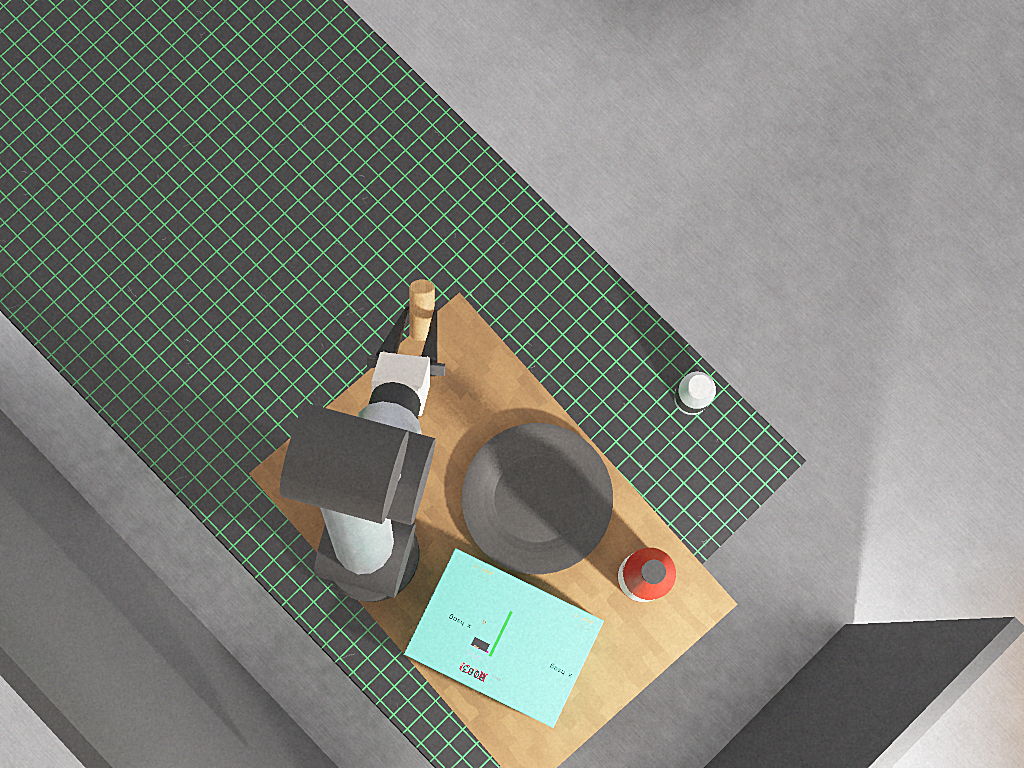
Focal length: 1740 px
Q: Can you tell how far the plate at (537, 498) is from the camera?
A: about 7.7 feet
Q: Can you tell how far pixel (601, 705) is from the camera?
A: about 7.6 feet
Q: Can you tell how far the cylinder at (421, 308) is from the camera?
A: about 6.9 feet
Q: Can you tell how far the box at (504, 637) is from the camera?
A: about 7.4 feet
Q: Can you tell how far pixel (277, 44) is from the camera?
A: about 8.0 feet
